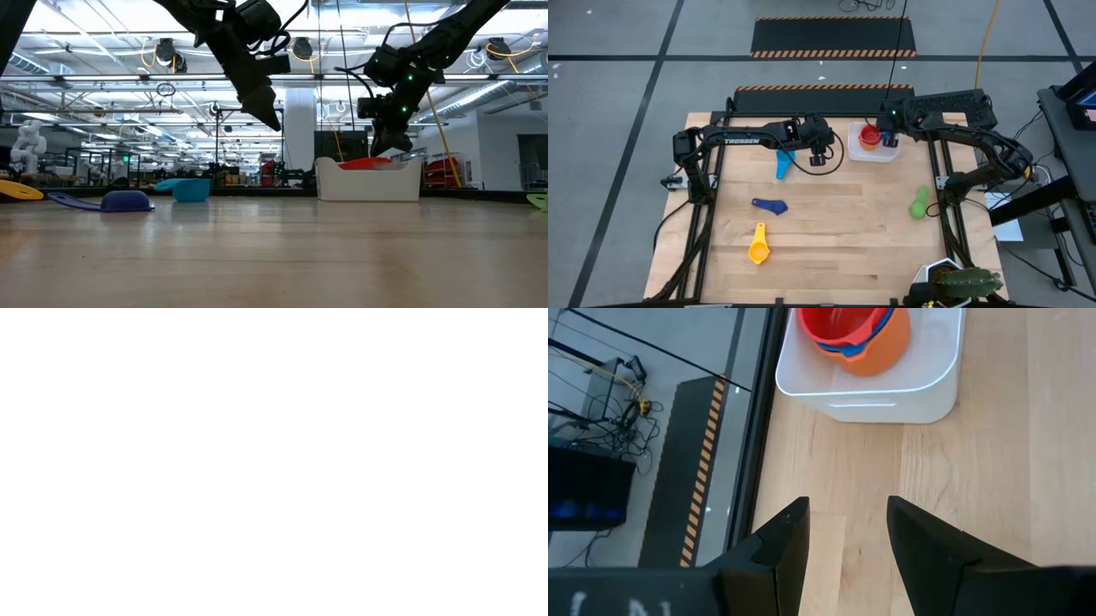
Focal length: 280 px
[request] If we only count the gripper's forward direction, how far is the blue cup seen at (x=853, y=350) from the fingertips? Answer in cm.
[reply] 14.2 cm.
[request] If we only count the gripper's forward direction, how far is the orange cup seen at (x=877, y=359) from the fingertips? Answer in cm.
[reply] 15.8 cm.
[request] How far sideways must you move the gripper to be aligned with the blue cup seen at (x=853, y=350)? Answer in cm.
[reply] 1.2 cm right.
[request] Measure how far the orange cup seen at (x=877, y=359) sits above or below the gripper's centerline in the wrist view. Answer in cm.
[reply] 5.9 cm up.
